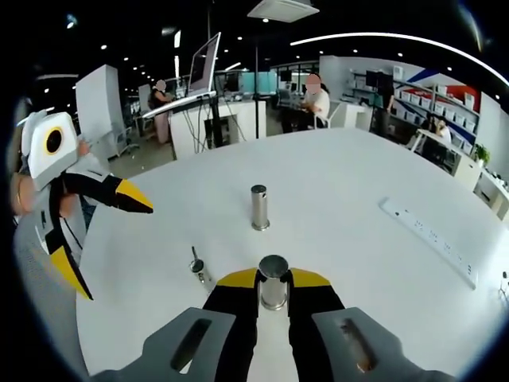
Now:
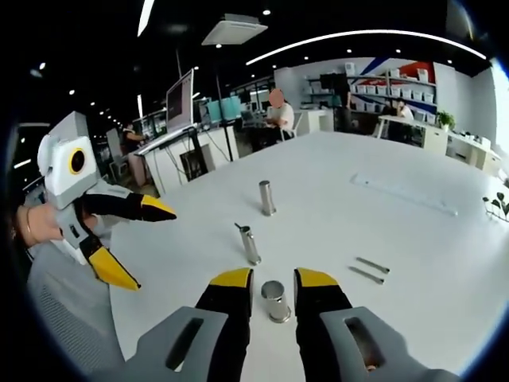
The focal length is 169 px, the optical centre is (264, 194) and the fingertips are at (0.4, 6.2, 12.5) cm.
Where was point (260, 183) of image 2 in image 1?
[253, 188]
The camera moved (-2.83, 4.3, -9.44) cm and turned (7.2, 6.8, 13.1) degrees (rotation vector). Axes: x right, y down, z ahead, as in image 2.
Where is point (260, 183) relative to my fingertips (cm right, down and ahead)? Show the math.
Same point in image 1: (253, 188)
Lens distortion: small
Without the rotation = (253, 188) rotated by (-7.2, -6.8, -13.1) degrees = (234, 214)
Parallax in y = 214 - 183 = 31 px
Pixels from centre = 214 - 194 = 20 px
Depth = (focal length * move down - pixels from centre * move ahead) / parallax = (169 * 4.3 - 20 * (-9.44)) / 31 = (726.7 - (-188.8)) / 31 = 915.5 / 31 = 29.5 cm
Right of the camera = (x - centre x) * depth / focal length = (260 - 264) * 29.5 / 169 = -0.7 cm
Down from the camera = (y - centre y) * depth / focal length = (183 - 194) * 29.5 / 169 = -1.9 cm
Offset = (right, down, depth) - fingertips = (-0.7, -1.9, 29.5) - (0.4, 6.2, 12.5) = (-1.1, -8.1, 17.0) cm
Between the fingers? no
